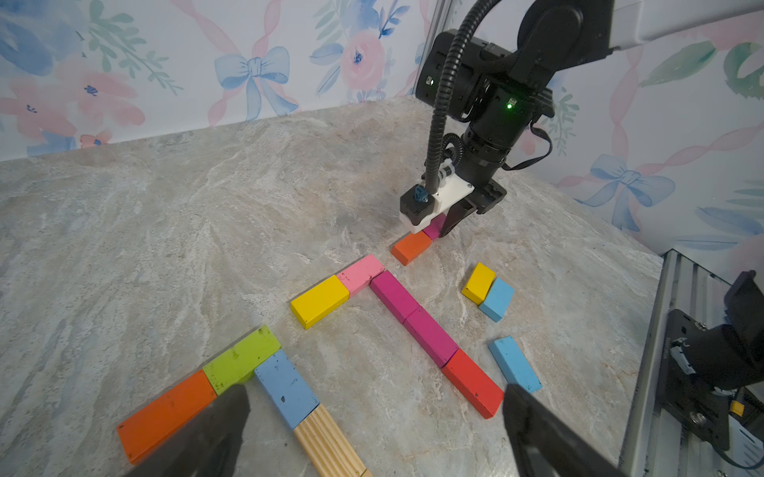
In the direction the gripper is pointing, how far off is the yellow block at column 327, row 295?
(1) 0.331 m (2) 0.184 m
2

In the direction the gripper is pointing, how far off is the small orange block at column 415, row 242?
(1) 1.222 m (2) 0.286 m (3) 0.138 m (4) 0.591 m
2

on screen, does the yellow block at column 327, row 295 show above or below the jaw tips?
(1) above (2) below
1

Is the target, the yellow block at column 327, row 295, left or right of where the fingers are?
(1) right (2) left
2

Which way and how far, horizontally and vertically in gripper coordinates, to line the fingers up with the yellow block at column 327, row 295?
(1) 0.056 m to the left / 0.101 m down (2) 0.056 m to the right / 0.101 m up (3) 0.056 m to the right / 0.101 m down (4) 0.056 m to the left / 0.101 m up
1

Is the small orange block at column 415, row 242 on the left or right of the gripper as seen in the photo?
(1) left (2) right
2

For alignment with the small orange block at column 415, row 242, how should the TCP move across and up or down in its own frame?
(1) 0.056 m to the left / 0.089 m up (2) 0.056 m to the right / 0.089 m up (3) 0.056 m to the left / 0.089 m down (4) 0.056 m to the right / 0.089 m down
4

